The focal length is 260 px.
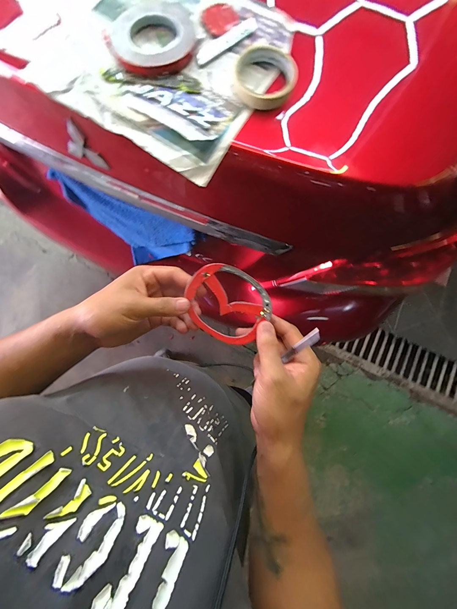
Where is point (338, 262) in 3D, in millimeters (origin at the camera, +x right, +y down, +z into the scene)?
(225, -86, 526)

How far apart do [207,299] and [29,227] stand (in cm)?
141.7

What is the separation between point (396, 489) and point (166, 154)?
1.827 metres

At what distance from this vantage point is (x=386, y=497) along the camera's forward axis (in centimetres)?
135.0

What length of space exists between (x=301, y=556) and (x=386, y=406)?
4.516ft

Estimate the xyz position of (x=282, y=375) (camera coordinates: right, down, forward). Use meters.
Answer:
(0.054, 0.072, 0.259)

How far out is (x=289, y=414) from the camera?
260mm

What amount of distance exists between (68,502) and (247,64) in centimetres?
55.5

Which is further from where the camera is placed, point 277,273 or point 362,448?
point 362,448

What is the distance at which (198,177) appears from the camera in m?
0.368

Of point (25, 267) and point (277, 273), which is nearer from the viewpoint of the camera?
point (277, 273)

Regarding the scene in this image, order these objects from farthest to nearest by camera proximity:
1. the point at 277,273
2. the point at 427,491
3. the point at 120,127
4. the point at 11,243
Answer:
the point at 11,243, the point at 427,491, the point at 277,273, the point at 120,127

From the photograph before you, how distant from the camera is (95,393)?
1.003 ft

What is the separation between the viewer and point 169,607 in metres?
0.157

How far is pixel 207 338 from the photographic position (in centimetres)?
140.6

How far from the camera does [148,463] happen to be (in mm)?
243

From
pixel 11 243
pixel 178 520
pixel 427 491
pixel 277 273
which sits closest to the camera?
pixel 178 520

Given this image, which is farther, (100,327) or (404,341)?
(404,341)

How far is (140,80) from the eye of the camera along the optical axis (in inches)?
14.92

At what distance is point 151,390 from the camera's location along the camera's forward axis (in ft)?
1.056

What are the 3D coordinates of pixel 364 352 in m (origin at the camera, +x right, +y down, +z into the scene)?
(0.769, 0.273, 1.447)

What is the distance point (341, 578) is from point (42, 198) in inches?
80.01

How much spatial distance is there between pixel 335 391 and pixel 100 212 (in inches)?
53.01
